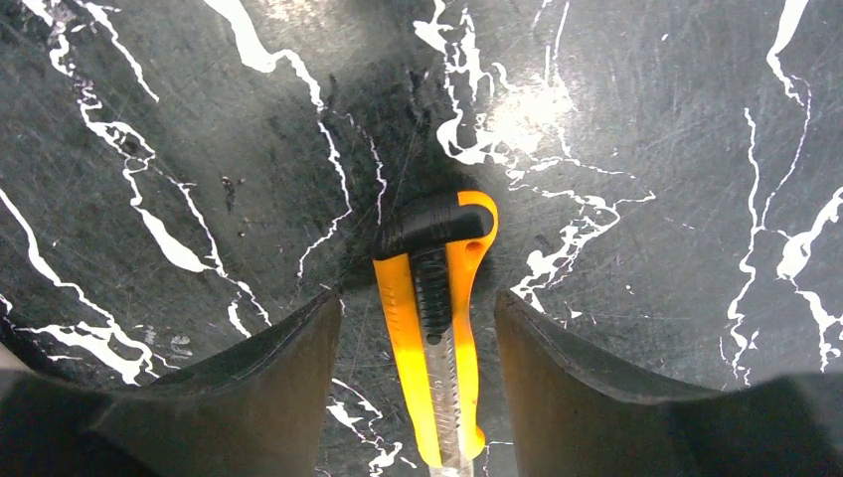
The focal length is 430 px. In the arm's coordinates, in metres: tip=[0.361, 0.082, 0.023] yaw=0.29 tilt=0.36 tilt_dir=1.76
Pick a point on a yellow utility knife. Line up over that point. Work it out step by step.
Yellow utility knife: pixel (434, 240)
Spot straight below the gripper: (399, 293)
Gap right in the picture ≈ 0.011 m
Gap up in the picture ≈ 0.025 m
Picture right, in the arm's axes = (cos(yaw), sin(yaw)) = (cos(0.29), sin(0.29)) = (0.958, 0.286)
Picture up, in the arm's axes = (-sin(yaw), cos(yaw)) = (-0.286, 0.958)
Move = gap right × picture right + gap up × picture up = 0.011 × (0.958, 0.286) + 0.025 × (-0.286, 0.958) = (0.003, 0.027) m
Target = tip + move = (0.361, 0.082) + (0.003, 0.027) = (0.364, 0.109) m
Distance to move = √(0.003² + 0.027²) = 0.027 m
Already lined up (within 0.02 m)? 0.027 ≥ 0.02, so no
